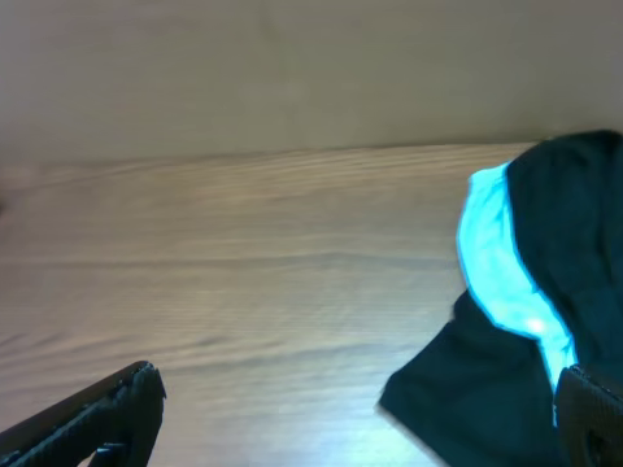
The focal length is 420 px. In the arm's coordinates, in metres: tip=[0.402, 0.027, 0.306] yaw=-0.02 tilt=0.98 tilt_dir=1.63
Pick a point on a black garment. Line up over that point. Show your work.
Black garment: pixel (467, 396)
Spot straight below the gripper: (399, 461)
Gap right in the picture ~ 0.062 m
Gap up in the picture ~ 0.051 m
Picture right, in the arm's axes = (cos(yaw), sin(yaw)) = (cos(-0.02), sin(-0.02)) = (1.000, -0.020)
Picture up, in the arm's axes = (-sin(yaw), cos(yaw)) = (0.020, 1.000)
Move = gap right * picture right + gap up * picture up = 0.062 * (1.000, -0.020) + 0.051 * (0.020, 1.000) = (0.063, 0.050) m
Goal = tip + move = (0.402, 0.027) + (0.063, 0.050) = (0.465, 0.077) m
Length of the move = sqrt(0.063**2 + 0.050**2) = 0.080 m
Already lined up (within 0.02 m)? 0.080 >= 0.02, so no
